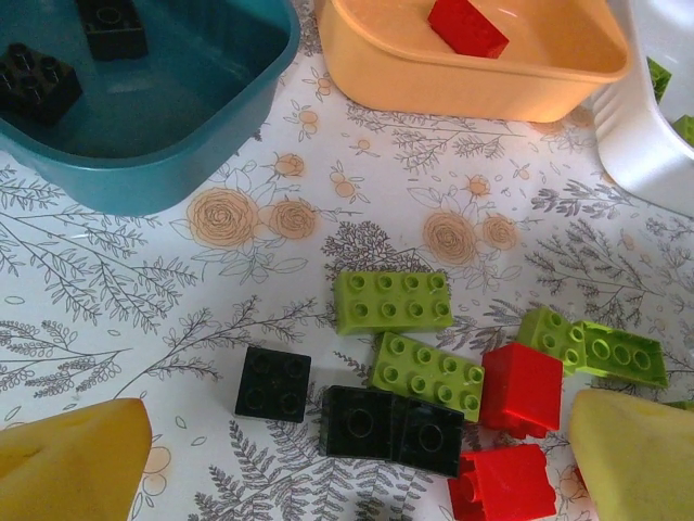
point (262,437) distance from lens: 20.5 centimeters.
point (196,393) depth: 20.5 centimeters.
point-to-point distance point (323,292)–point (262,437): 8.3 centimeters.
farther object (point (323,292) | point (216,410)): Point (323,292).
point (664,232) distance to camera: 35.1 centimeters.
